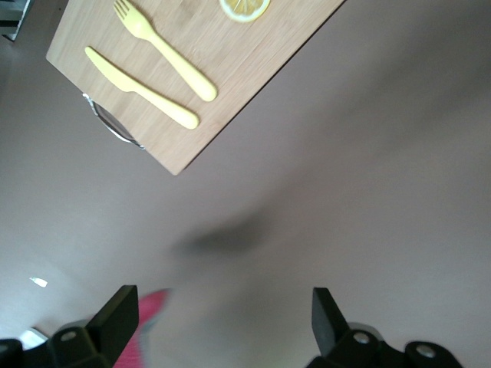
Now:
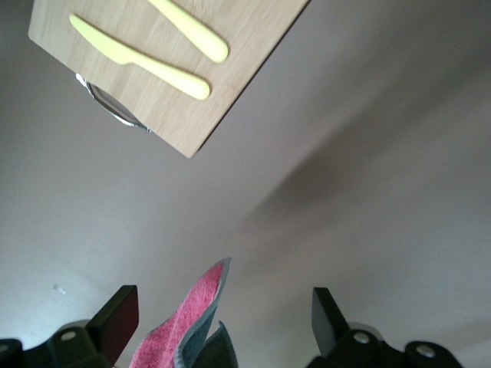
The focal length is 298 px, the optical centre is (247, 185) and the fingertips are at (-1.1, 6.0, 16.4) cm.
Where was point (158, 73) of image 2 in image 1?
[155, 103]
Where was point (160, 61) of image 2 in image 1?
[158, 94]
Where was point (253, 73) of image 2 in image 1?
[236, 113]
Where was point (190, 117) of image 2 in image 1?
[179, 142]
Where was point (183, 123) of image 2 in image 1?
[173, 146]
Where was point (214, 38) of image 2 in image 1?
[205, 82]
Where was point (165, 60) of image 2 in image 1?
[163, 93]
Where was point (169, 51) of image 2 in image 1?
[167, 87]
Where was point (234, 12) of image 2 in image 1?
[224, 64]
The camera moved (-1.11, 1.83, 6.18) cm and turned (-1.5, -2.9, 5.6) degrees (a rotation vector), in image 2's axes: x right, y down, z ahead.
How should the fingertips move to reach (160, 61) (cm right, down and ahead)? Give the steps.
In image 1: (158, 94)
Lens distortion: small
Corrected for the turn = (158, 94) rotated by (1.5, 2.9, -5.6) degrees = (165, 95)
Disparity in y = 95 − 61 = 34 px
Pixels from centre = 95 − 185 = -90 px
Depth = (focal length × move down − pixels from centre × move ahead) ÷ disparity = (298 × 1.83 − (-90) × 6.18) ÷ 34 = (545.34 − (-556.2)) ÷ 34 = 1101.54 ÷ 34 = 32.4 cm
Right of the camera = (x − centre x) × depth ÷ focal length = (160 − 247) × 32.4 ÷ 298 = -9.5 cm
Down from the camera = (y − centre y) × depth ÷ focal length = (61 − 185) × 32.4 ÷ 298 = -13.5 cm
From the fingertips = (right, down, depth) − fingertips = (-9.5, -13.5, 32.4) − (-1.1, 6.0, 16.4) = (-8.4, -19.5, 16.0) cm
Between the fingers? no
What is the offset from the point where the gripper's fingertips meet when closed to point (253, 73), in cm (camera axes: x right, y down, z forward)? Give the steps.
In image 1: (236, 113)
Lens distortion: small
Corrected for the turn = (236, 113) rotated by (1.5, 2.9, -5.6) degrees = (244, 105)
Disparity in y = 105 − 73 = 32 px
Pixels from centre = 105 − 185 = -80 px
Depth = (focal length × move down − pixels from centre × move ahead) ÷ disparity = (298 × 1.83 − (-80) × 6.18) ÷ 32 = (545.34 − (-494.4)) ÷ 32 = 1039.74 ÷ 32 = 32.5 cm
Right of the camera = (x − centre x) × depth ÷ focal length = (253 − 247) × 32.5 ÷ 298 = 0.7 cm
Down from the camera = (y − centre y) × depth ÷ focal length = (73 − 185) × 32.5 ÷ 298 = -12.2 cm
From the fingertips = (right, down, depth) − fingertips = (0.7, -12.2, 32.5) − (-1.1, 6.0, 16.4) = (1.8, -18.2, 16.1) cm
Between the fingers? no
